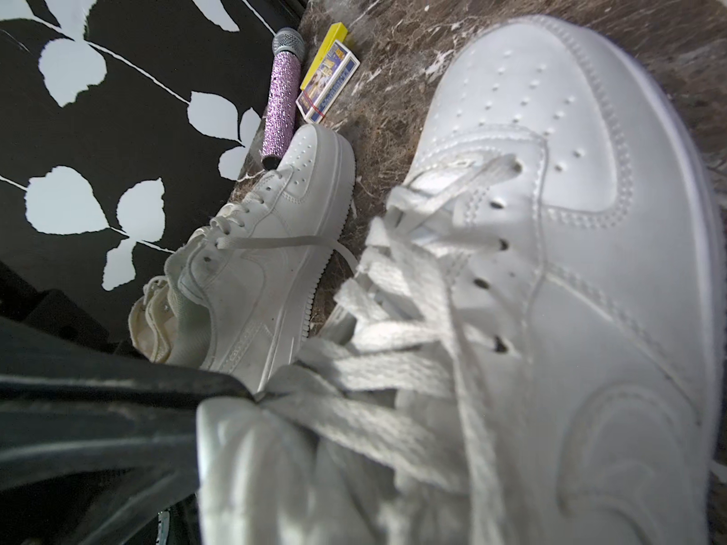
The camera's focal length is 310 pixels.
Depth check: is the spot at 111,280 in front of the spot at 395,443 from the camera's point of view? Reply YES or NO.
NO.

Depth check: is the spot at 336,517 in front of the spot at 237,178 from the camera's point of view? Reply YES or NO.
YES.

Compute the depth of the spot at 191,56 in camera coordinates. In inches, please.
About 20.7 inches.

